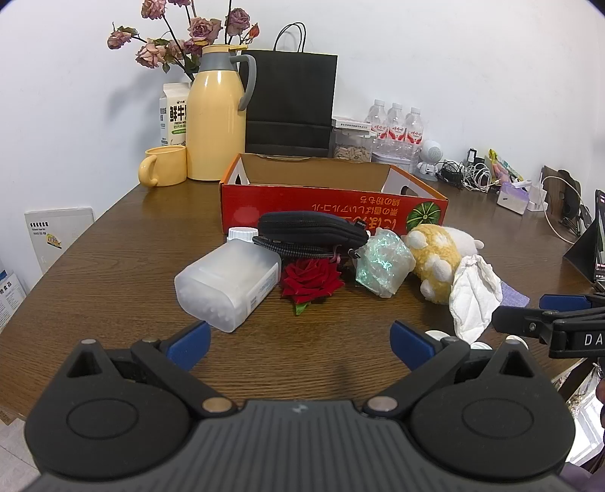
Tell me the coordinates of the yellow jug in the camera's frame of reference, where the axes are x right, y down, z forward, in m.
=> (-0.173, -0.315, 0.511)
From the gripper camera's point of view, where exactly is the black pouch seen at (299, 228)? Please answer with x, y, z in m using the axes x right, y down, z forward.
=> (-0.001, -0.022, 0.245)
